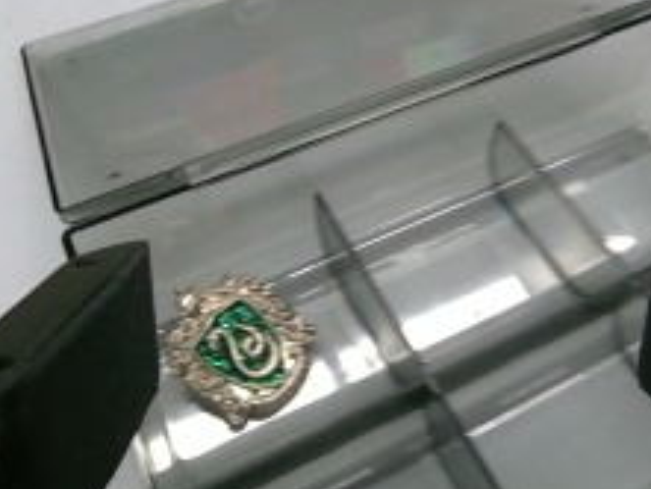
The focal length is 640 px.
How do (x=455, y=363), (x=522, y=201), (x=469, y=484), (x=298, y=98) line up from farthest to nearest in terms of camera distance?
(x=298, y=98)
(x=522, y=201)
(x=455, y=363)
(x=469, y=484)

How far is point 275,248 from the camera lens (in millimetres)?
192

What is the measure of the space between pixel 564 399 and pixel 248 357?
3.33 inches

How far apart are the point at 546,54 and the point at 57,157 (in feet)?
0.463

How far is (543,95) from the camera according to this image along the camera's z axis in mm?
194

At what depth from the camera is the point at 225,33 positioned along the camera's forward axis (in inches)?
9.96

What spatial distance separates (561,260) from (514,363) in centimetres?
3.7

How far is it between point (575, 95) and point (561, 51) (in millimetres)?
25

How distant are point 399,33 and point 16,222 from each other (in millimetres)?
151

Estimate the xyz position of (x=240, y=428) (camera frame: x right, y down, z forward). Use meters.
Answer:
(-0.022, 0.047, 0.162)

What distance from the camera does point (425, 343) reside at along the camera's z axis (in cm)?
17.6

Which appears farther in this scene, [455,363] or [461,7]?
[461,7]

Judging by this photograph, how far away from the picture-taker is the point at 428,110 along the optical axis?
0.176 metres

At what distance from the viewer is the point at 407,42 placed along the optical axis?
241 millimetres

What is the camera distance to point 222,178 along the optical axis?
160 millimetres

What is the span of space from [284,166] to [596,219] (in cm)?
10.1

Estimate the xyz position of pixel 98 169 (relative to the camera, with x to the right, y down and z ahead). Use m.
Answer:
(-0.062, -0.020, 0.179)

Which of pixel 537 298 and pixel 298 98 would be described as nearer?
pixel 537 298

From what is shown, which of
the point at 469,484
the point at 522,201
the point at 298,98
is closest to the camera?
the point at 469,484

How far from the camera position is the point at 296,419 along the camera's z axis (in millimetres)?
163

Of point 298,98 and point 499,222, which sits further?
point 298,98

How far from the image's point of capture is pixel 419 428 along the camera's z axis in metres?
0.161

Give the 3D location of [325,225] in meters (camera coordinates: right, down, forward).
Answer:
(0.000, -0.005, 0.179)
